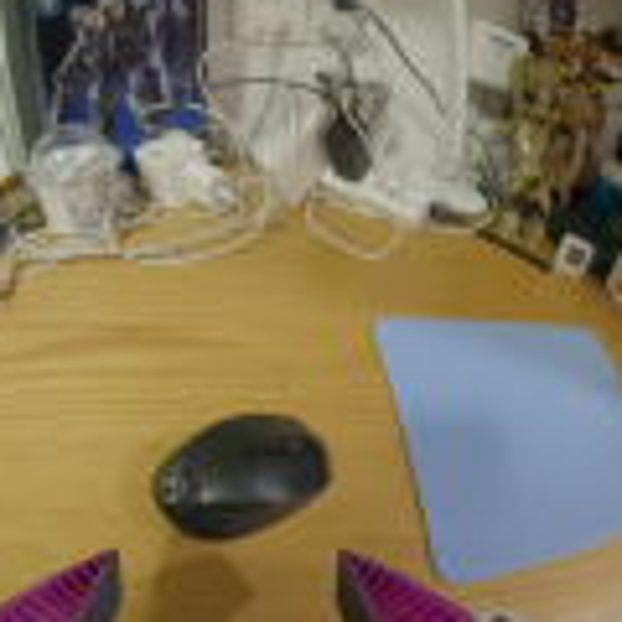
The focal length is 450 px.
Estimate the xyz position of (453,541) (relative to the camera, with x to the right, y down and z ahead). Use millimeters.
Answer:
(93, 133, 240)

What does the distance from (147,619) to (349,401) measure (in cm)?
19.1

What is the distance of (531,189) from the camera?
507 millimetres

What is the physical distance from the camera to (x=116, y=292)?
362 mm

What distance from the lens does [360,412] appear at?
0.995 feet

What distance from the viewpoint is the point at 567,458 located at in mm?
294

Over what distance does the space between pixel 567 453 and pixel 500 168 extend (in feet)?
1.219

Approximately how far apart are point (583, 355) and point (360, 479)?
278mm

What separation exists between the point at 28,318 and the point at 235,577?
0.894 ft

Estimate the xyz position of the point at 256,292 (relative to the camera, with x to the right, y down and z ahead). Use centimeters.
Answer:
(-4.5, -1.6, 37.9)

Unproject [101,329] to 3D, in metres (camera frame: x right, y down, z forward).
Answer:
(-0.163, 0.011, 0.330)

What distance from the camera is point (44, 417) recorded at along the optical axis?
0.264 meters

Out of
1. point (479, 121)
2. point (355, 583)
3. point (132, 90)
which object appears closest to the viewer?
point (355, 583)

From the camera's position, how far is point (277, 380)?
0.314 meters

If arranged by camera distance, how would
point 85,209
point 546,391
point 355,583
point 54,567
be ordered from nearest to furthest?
point 355,583 < point 54,567 < point 546,391 < point 85,209

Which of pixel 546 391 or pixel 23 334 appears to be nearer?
pixel 23 334

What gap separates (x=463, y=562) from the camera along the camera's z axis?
23.0 cm

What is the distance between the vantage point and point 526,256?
1.639 ft

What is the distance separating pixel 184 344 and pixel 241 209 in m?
0.194

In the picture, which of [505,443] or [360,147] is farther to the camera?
[360,147]

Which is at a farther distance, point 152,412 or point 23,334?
point 23,334

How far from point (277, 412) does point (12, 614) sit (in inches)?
8.75

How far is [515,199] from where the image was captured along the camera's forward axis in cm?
51.3
